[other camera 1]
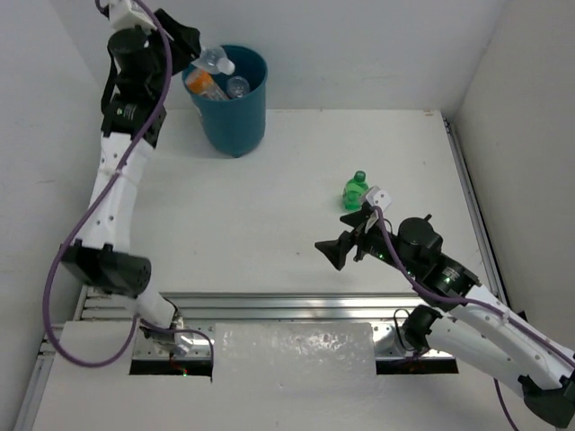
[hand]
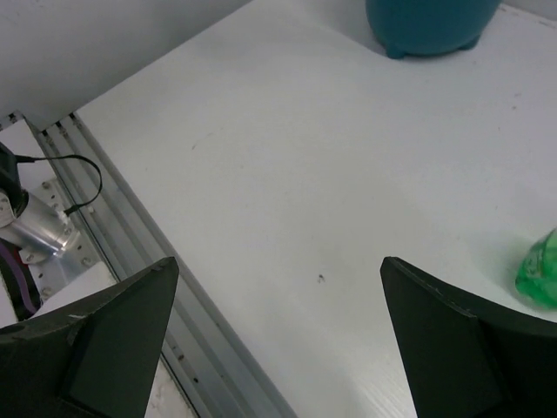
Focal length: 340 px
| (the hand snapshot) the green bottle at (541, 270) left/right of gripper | right |
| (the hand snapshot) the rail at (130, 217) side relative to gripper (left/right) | left |
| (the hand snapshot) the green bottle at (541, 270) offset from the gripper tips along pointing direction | 8.3 centimetres |
